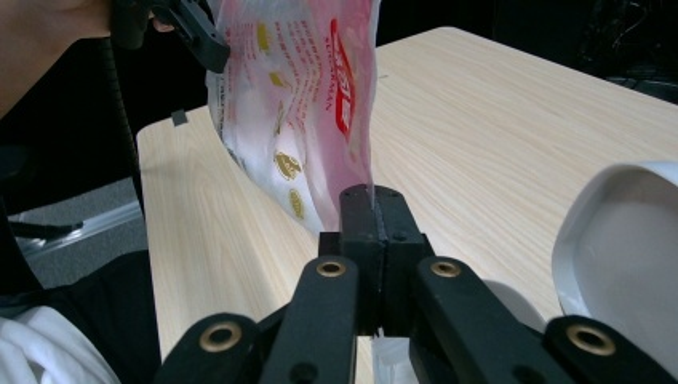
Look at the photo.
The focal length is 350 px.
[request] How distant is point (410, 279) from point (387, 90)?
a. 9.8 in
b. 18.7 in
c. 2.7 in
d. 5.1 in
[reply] b.
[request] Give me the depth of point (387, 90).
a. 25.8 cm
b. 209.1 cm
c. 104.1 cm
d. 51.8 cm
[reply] d.
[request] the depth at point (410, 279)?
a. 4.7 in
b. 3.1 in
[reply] b.
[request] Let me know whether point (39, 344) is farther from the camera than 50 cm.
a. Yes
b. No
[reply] b.
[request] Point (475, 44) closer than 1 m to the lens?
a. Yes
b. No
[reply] a.
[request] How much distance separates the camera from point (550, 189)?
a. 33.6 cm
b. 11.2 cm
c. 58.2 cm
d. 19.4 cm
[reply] a.
